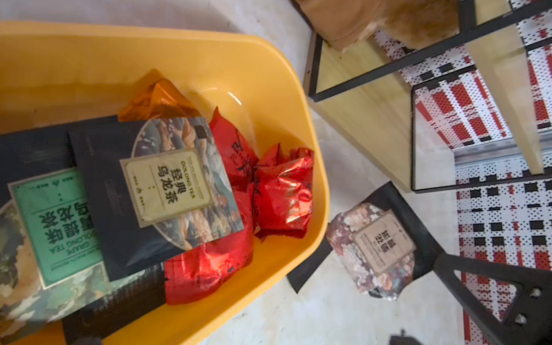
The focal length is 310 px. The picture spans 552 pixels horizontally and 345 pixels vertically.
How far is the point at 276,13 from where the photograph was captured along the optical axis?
14.49 inches

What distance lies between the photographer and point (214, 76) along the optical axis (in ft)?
0.855

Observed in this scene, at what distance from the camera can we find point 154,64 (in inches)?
7.87

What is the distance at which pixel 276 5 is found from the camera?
0.371 meters

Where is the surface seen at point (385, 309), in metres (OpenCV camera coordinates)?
(0.150, 0.180, 0.450)

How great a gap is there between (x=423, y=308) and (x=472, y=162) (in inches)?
17.48

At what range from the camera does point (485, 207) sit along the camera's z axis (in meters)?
0.785

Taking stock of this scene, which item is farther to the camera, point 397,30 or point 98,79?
point 397,30

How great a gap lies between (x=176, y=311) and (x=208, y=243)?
0.139 feet

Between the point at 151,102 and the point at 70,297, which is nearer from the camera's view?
the point at 70,297

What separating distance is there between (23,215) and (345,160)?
0.365 meters

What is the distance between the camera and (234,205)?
20.7cm

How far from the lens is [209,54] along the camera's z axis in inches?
8.72

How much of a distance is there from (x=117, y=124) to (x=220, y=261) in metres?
0.101

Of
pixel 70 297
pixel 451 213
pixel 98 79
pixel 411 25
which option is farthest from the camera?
pixel 451 213

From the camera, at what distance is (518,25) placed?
1.739ft

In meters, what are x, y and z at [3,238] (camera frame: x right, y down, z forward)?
(-0.125, 0.028, 0.127)

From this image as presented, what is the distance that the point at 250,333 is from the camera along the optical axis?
0.888ft

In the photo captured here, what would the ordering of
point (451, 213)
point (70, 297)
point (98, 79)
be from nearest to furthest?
point (70, 297), point (98, 79), point (451, 213)

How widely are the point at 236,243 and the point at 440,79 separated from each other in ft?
1.979

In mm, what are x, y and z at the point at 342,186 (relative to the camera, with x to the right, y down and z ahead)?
(84, 17, 415)

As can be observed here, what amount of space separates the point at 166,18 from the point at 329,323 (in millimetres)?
335

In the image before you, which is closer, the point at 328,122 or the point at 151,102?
the point at 151,102
